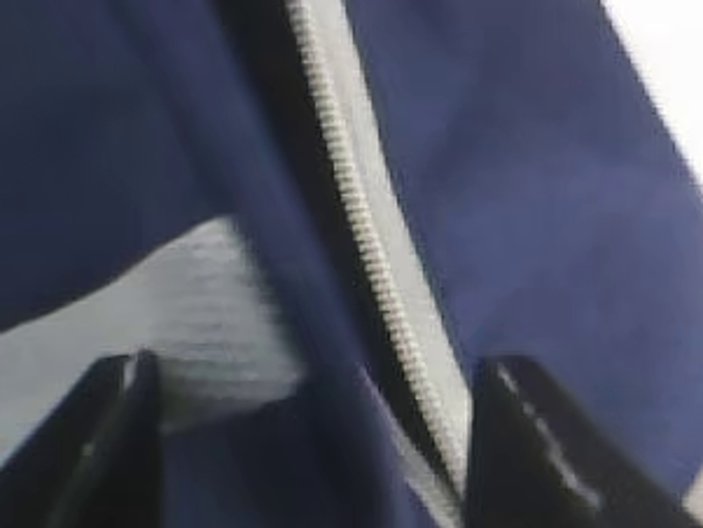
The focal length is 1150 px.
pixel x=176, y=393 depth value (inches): 5
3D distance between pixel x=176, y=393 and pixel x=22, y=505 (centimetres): 5
